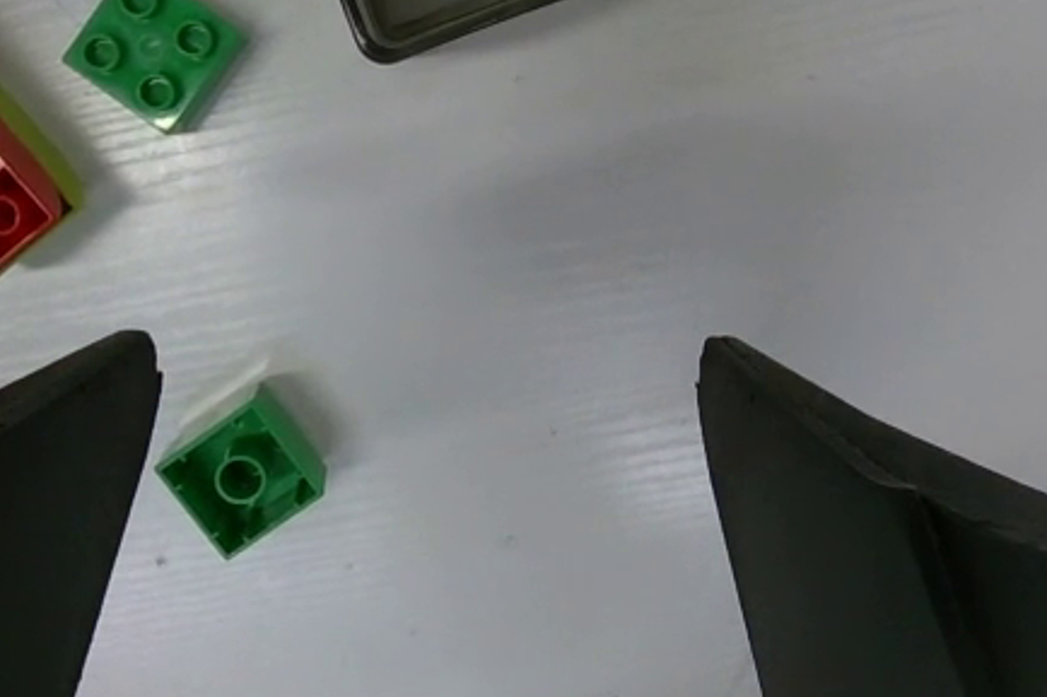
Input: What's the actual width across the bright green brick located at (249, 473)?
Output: The width across the bright green brick located at (249, 473) works out to 35 mm.
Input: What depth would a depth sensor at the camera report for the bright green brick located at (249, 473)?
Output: The distance between the lens and the bright green brick located at (249, 473) is 255 mm.
